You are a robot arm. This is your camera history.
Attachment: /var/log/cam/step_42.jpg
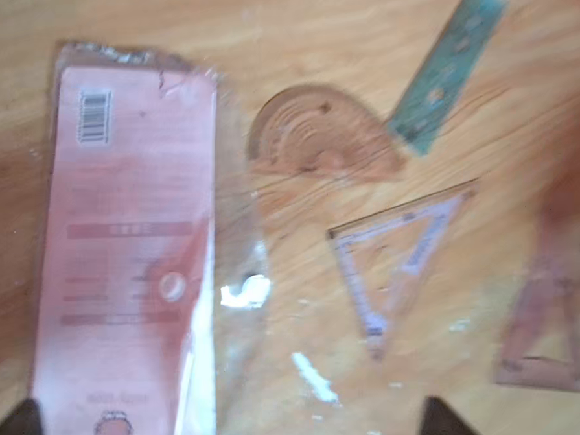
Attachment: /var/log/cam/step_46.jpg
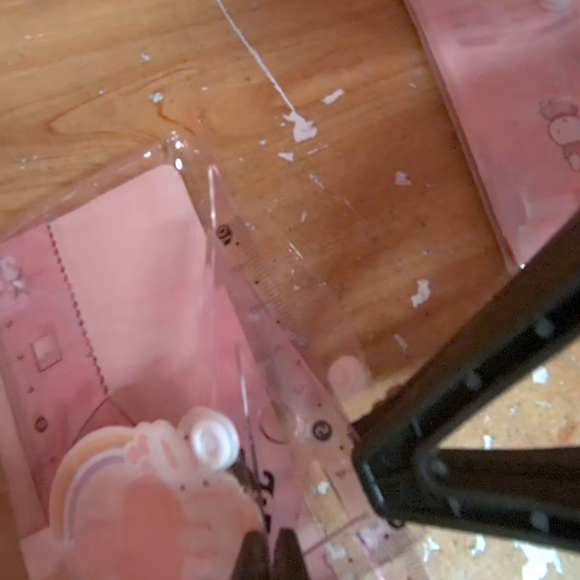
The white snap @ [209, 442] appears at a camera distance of 12.5 cm.
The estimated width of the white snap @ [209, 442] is 1.3 cm.
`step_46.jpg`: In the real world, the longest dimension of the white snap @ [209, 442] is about 1.9 cm.
